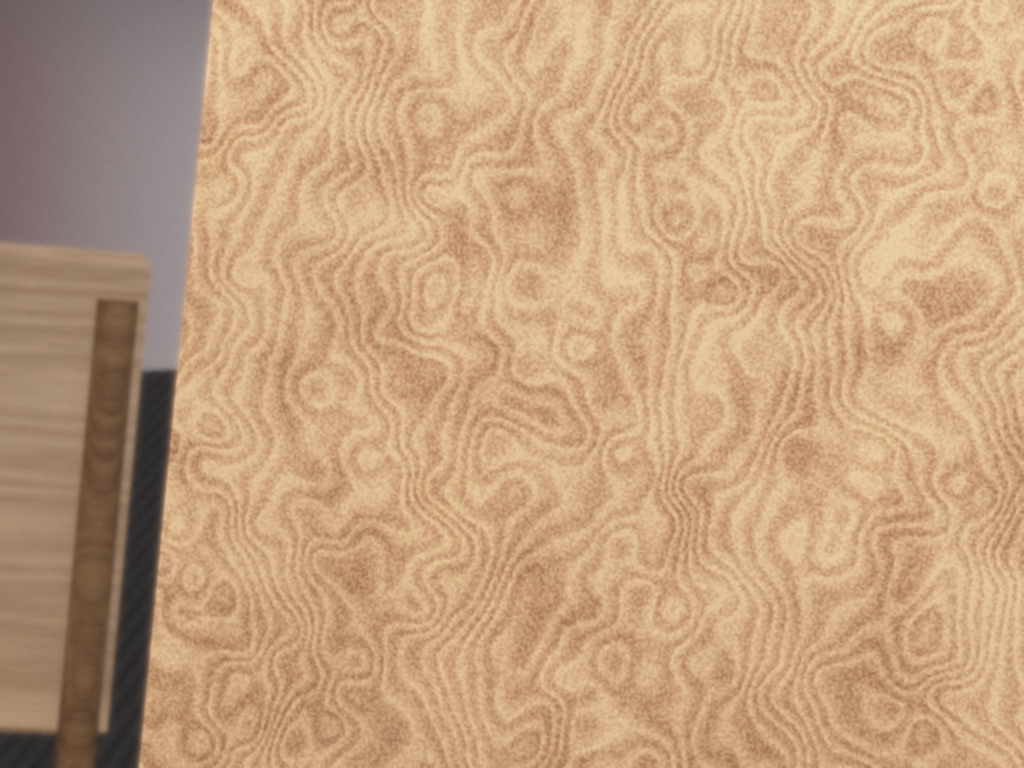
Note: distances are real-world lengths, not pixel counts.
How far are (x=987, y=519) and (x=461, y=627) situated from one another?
10.4 centimetres

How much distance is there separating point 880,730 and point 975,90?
0.395 ft

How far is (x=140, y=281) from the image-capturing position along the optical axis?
89.80 inches

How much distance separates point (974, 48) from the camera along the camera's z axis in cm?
61.6

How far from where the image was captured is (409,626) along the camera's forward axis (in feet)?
2.166

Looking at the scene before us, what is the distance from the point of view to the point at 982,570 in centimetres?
63.0

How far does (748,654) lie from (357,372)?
92 mm

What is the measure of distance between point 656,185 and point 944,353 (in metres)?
0.062

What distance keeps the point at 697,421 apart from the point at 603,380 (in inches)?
0.76

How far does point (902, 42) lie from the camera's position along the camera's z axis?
61.9 cm

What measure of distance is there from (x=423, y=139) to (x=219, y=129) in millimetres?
41

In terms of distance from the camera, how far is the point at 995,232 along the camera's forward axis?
62.0 cm

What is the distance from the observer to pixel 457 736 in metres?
0.661

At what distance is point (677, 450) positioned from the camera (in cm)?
64.1

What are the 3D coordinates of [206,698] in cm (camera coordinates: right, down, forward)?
(-6.0, 6.2, 67.4)

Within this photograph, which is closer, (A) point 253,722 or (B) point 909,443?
(B) point 909,443

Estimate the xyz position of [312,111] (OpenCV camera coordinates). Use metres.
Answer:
(-0.038, -0.052, 0.650)

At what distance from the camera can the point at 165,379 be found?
6349mm

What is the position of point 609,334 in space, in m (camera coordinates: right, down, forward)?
(0.018, -0.009, 0.641)
